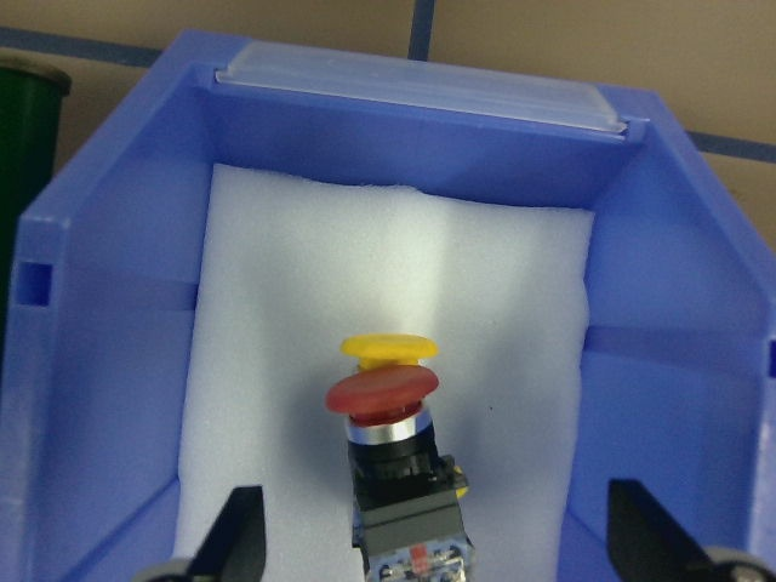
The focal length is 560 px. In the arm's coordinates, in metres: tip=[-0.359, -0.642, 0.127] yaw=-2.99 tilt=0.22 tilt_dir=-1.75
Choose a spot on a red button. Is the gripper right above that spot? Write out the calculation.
Red button: at (383, 394)
Going straight down, the gripper lands at: (419, 470)
Offset right in the image: about -0.011 m
Offset up in the image: about 0.026 m
Image right, in the arm's axes = (cos(yaw), sin(yaw)) = (cos(-2.99), sin(-2.99)) = (-0.989, -0.151)
Image up, in the arm's axes = (-sin(yaw), cos(yaw)) = (0.151, -0.989)
Move = offset right * image right + offset up * image up = -0.011 * (-0.989, -0.151) + 0.026 * (0.151, -0.989) = (0.015, -0.024) m
New position = tip + move = (-0.359, -0.642) + (0.015, -0.024) = (-0.344, -0.666) m
Length of the move = sqrt(0.015^2 + (-0.024)^2) = 0.028 m
Lined up (within 0.02 m)? 0.028 >= 0.02, so no
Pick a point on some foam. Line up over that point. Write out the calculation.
Foam: at (311, 263)
Going straight down, the gripper lands at: (419, 470)
Offset right in the image: about -0.040 m
Offset up in the image: about 0.079 m
Image right, in the arm's axes = (cos(yaw), sin(yaw)) = (cos(-2.99), sin(-2.99)) = (-0.989, -0.151)
Image up, in the arm's axes = (-sin(yaw), cos(yaw)) = (0.151, -0.989)
Move = offset right * image right + offset up * image up = -0.040 * (-0.989, -0.151) + 0.079 * (0.151, -0.989) = (0.051, -0.072) m
New position = tip + move = (-0.359, -0.642) + (0.051, -0.072) = (-0.308, -0.714) m
Length of the move = sqrt(0.051^2 + (-0.072)^2) = 0.088 m
Already lined up (within 0.02 m)? 0.088 >= 0.02, so no
